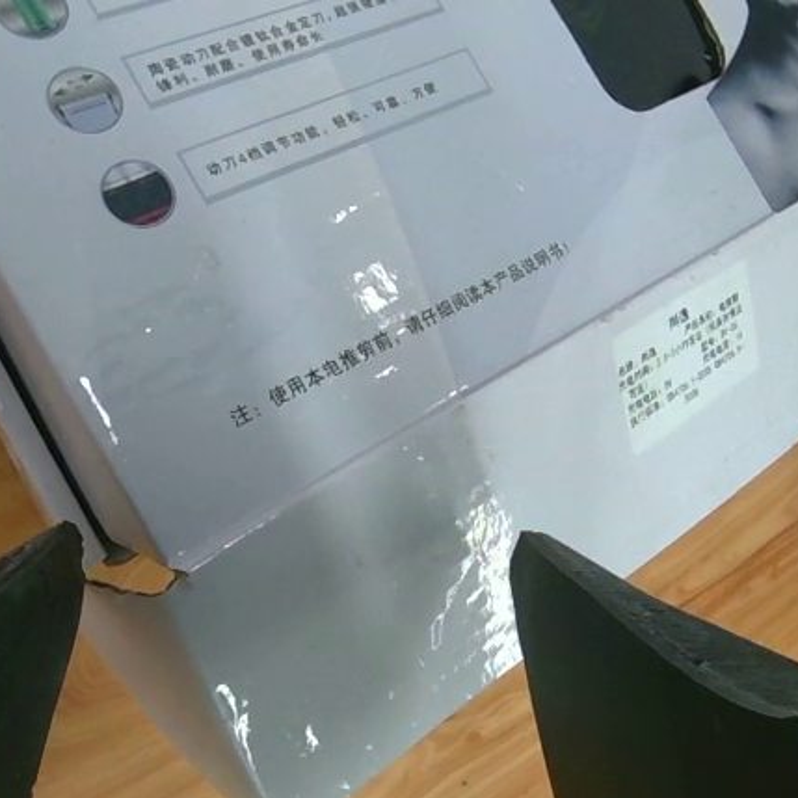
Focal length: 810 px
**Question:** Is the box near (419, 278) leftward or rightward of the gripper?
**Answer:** My answer: right.

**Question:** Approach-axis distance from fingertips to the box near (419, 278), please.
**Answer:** Estimated 1.8 inches.

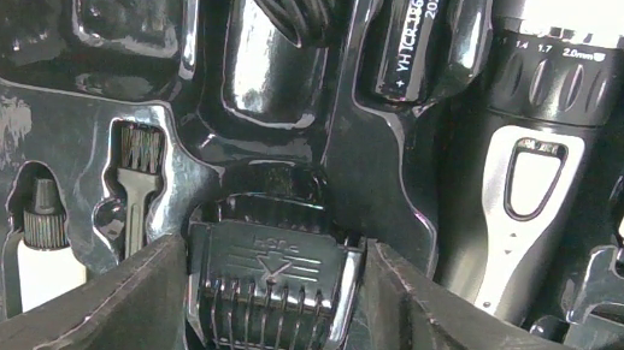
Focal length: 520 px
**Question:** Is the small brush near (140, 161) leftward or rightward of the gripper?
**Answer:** My answer: left.

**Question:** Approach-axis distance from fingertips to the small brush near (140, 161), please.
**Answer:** Estimated 0.7 inches.

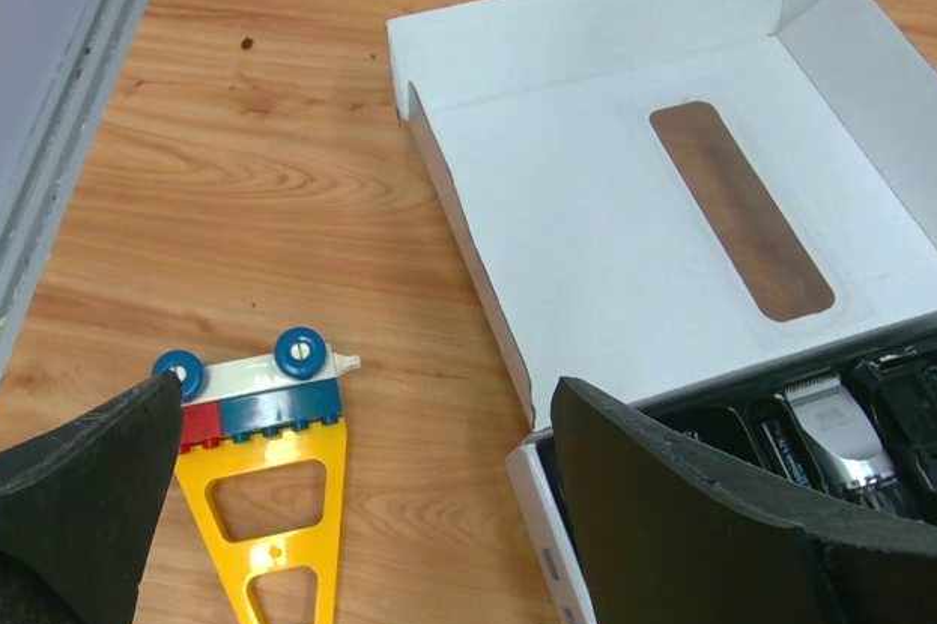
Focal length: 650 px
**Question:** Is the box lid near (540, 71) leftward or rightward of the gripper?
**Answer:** My answer: right.

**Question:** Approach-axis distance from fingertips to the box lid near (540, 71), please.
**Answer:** Estimated 11.6 inches.

